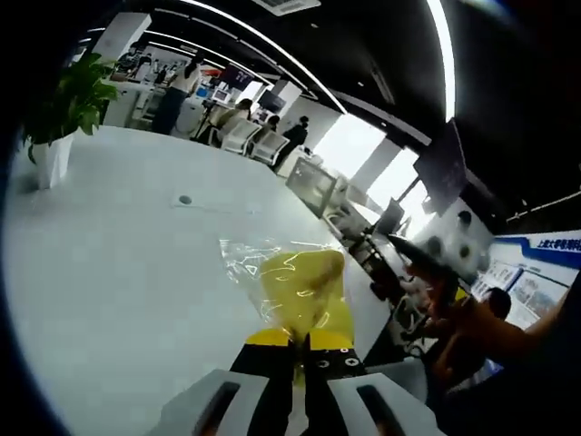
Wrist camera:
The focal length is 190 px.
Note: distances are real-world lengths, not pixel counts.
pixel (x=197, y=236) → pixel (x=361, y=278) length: 62.4 centimeters
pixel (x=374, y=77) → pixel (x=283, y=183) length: 269.3 centimeters
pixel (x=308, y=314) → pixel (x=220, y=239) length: 37.5 centimeters
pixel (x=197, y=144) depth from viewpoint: 72.5 centimeters
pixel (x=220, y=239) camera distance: 42.3 centimeters
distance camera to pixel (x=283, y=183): 102.6 centimeters
